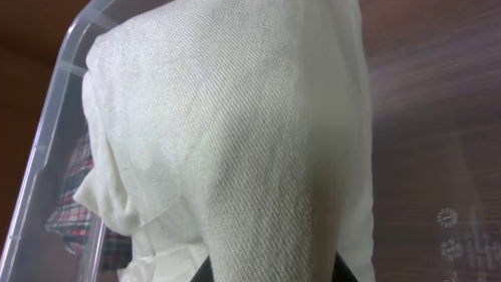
Q1. Is the gripper currently to the right of the plaid at pixel (70,218), so that it must move left?
A1. Yes

Q2. how much to move the arm left or right and up or down so it lines up with the cream garment at pixel (226,97)
Measure in centimetres. Reply in plain English.
A2. Slide 1.3 centimetres to the left and 4.7 centimetres up.

Q3. What's the approach-axis offset to the plaid at pixel (70,218) from the fingertips, in centimetres? Reply in plain English.
A3. It's 8.4 centimetres.

Q4. how far forward along the approach axis is the cream garment at pixel (226,97) relative to the finger tips
Measure in centimetres. Reply in plain English.
A4. About 0.8 centimetres along the axis.

